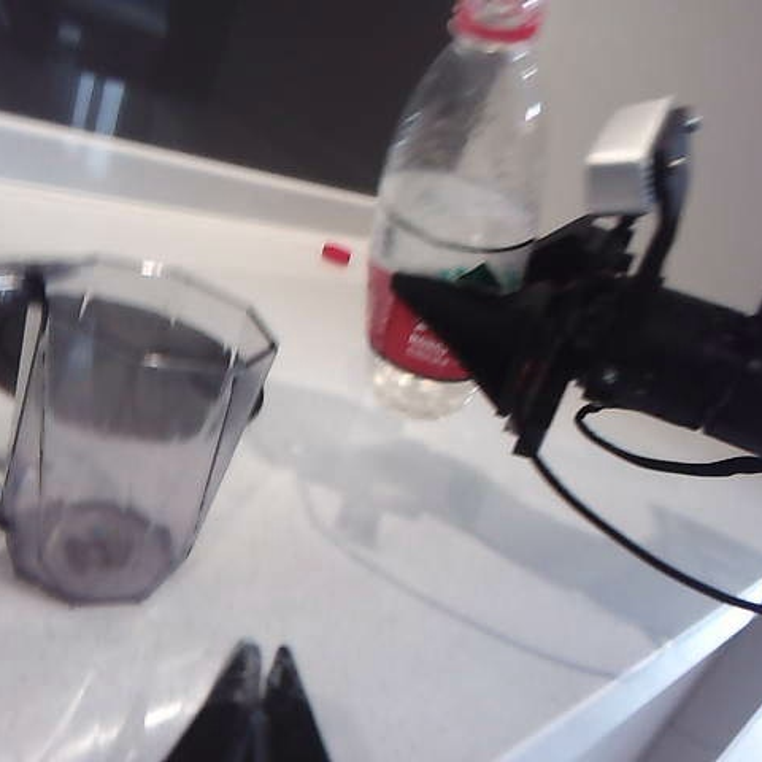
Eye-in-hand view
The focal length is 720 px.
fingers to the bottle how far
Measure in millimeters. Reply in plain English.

Roughly 256 mm.

